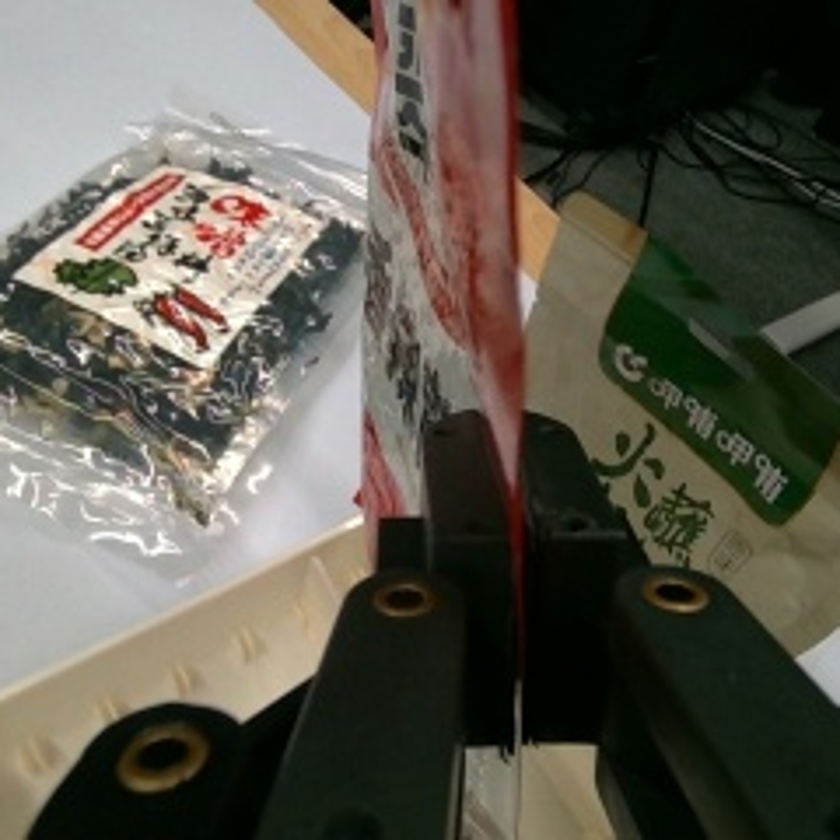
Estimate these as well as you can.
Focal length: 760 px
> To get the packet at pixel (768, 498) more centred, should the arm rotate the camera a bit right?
Yes.
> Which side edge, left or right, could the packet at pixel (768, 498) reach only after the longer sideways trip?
Left.
